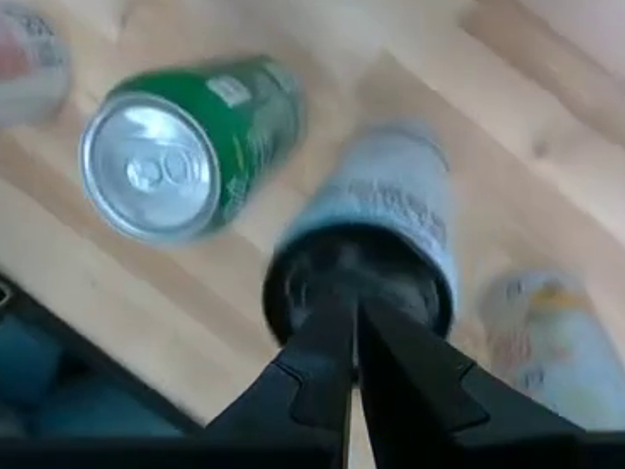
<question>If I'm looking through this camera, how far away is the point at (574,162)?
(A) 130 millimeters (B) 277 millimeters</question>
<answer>(B) 277 millimeters</answer>
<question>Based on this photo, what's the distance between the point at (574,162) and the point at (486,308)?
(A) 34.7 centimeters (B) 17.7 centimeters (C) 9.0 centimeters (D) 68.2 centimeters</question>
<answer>(C) 9.0 centimeters</answer>
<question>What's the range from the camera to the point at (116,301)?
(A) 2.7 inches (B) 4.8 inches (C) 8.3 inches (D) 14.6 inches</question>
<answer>(D) 14.6 inches</answer>
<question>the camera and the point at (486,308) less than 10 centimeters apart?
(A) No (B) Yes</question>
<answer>(A) No</answer>
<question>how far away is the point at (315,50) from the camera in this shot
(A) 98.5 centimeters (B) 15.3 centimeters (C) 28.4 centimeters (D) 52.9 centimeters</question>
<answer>(C) 28.4 centimeters</answer>
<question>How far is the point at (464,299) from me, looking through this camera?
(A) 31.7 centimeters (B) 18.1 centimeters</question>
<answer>(A) 31.7 centimeters</answer>
